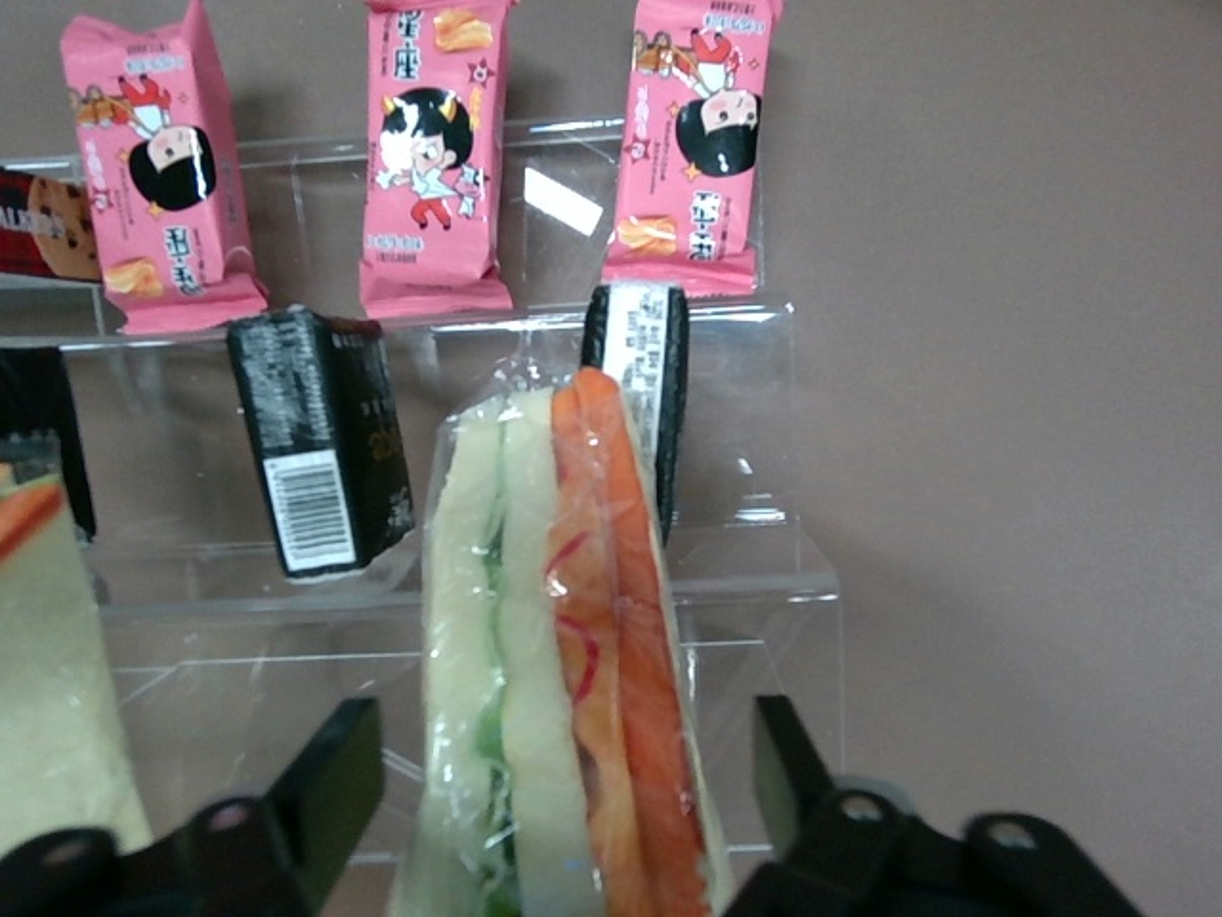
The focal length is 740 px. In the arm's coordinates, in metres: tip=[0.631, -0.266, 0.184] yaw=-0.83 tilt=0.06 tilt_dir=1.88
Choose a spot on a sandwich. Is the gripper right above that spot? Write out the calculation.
Sandwich: pixel (568, 669)
Where the gripper would land: (573, 712)
Offset right in the picture ≈ 0.001 m
Offset up in the picture ≈ 0.016 m
Picture right, in the arm's axes = (cos(yaw), sin(yaw)) = (cos(-0.83), sin(-0.83)) = (0.675, -0.738)
Picture up, in the arm's axes = (-sin(yaw), cos(yaw)) = (0.738, 0.675)
Move = offset right × picture right + offset up × picture up = 0.001 × (0.675, -0.738) + 0.016 × (0.738, 0.675) = (0.012, 0.010) m
Target = tip + move = (0.631, -0.266) + (0.012, 0.010) = (0.643, -0.256) m
Distance to move = √(0.012² + 0.010²) = 0.016 m
Lined up (within 0.02 m)? 0.016 < 0.02, so yes
